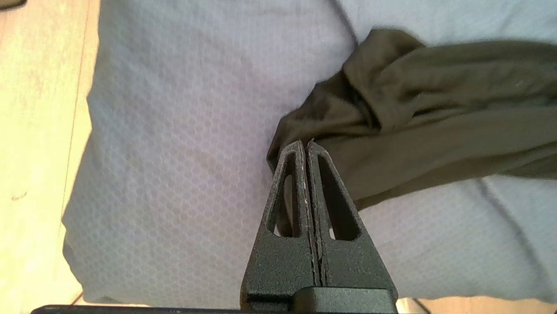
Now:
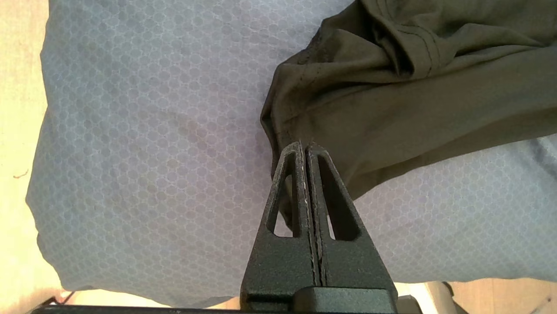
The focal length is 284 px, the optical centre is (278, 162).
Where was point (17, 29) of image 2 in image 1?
[35, 62]
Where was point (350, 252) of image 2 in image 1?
on the gripper
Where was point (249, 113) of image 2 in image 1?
[257, 153]
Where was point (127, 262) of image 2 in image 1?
[149, 273]
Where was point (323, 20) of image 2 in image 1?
[316, 83]
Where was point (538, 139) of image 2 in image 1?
[482, 178]
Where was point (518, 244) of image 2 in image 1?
[472, 263]
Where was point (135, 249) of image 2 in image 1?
[157, 262]
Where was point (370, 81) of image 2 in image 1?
[350, 133]
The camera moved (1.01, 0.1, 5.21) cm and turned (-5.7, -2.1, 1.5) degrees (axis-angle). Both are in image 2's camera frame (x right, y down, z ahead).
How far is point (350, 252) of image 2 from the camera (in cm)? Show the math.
Same point in image 1: it moves with the camera, so can't triangulate
Depth ≈ 7.9 cm
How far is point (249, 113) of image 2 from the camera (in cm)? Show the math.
Same point in image 1: (257, 153)
Lens distortion: small
Without the rotation = (257, 153) rotated by (5.7, 2.1, -1.5) degrees = (267, 125)
Parallax in x = 267 - 249 = 18 px
Pixels from centre = 267 - 278 = -11 px
Depth = (focal length · move right - pixels from centre · move ahead) / parallax = (284 · 1.01 - (-11) · 5.21) / 18 = (286.84 - (-57.31)) / 18 = 344.15 / 18 = 19.1 cm
